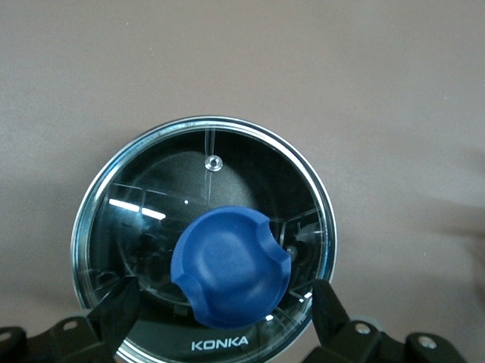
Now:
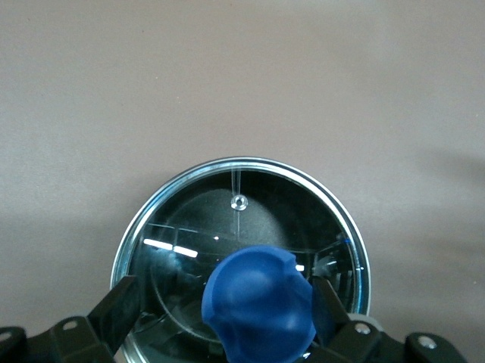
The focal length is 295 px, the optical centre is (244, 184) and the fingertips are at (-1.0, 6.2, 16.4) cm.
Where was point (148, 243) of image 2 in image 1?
[113, 204]
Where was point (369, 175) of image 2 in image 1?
[341, 148]
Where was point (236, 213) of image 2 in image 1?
[208, 177]
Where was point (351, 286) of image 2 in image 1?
[317, 252]
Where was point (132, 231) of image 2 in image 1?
[95, 188]
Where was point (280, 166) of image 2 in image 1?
[257, 129]
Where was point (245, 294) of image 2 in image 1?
[216, 256]
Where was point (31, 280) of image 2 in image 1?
out of view
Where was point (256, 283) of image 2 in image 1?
[228, 244]
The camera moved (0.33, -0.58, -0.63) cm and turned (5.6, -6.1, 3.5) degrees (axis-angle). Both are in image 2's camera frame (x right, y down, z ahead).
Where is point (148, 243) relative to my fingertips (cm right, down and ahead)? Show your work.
Match in image 1: (113, 204)
Lens distortion: small
Corrected for the turn = (113, 204) rotated by (-5.6, 6.1, -3.5) degrees = (150, 239)
Disparity in y = 239 - 243 = -4 px, too small to triangulate
Depth by eye ~ 25.8 cm
Right of the camera = (x - centre x) * depth / focal length = (148 - 244) * 25.8 / 295 = -8.4 cm
Down from the camera = (y - centre y) * depth / focal length = (243 - 184) * 25.8 / 295 = 5.2 cm
Offset = (right, down, depth) - fingertips = (-8.4, 5.2, 25.8) - (-1.0, 6.2, 16.4) = (-7.4, -1.0, 9.4) cm
Between the fingers? no
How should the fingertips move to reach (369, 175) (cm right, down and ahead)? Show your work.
Match in image 1: (341, 148)
Lens distortion: small
Corrected for the turn = (341, 148) rotated by (-5.6, 6.1, -3.5) degrees = (375, 169)
Disparity in x = 375 - 369 = 6 px, too small to triangulate
Depth by eye ~ 31.0 cm
Right of the camera = (x - centre x) * depth / focal length = (369 - 244) * 31.0 / 295 = 13.1 cm
Down from the camera = (y - centre y) * depth / focal length = (175 - 184) * 31.0 / 295 = -0.9 cm
Offset = (right, down, depth) - fingertips = (13.1, -0.9, 31.0) - (-1.0, 6.2, 16.4) = (14.1, -7.1, 14.6) cm
Between the fingers? no
